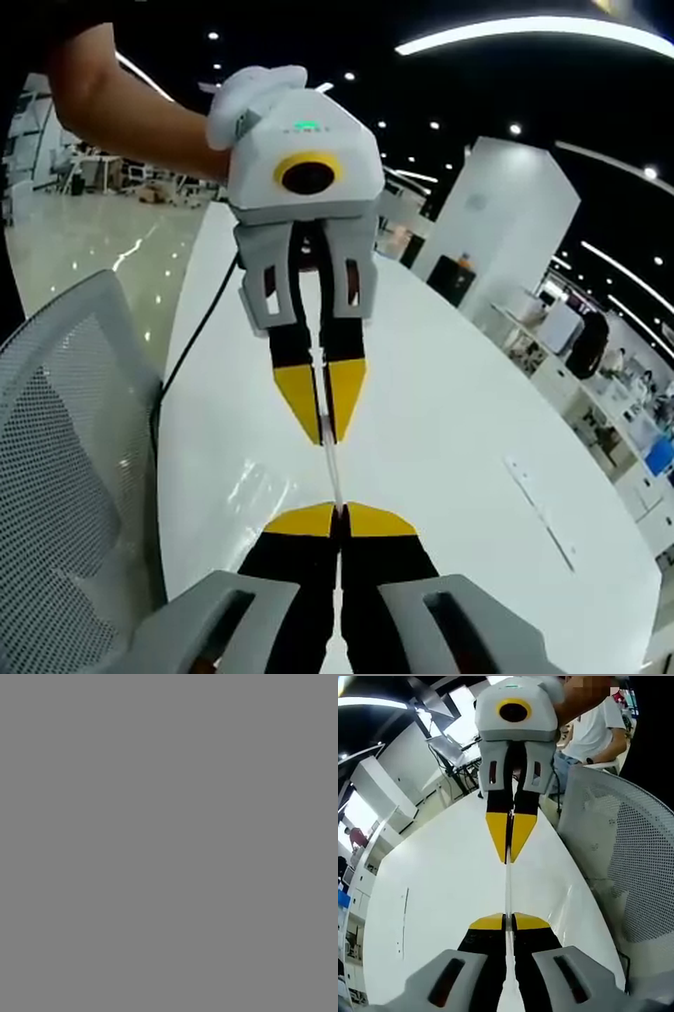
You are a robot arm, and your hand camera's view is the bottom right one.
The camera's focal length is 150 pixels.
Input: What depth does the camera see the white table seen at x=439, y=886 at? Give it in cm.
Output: 43cm.
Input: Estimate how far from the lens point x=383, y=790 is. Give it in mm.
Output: 2740mm.
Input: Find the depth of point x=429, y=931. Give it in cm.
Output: 34cm.
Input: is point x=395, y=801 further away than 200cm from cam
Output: Yep.
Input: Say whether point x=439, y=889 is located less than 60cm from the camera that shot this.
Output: Yep.
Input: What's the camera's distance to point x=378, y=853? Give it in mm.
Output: 2349mm.
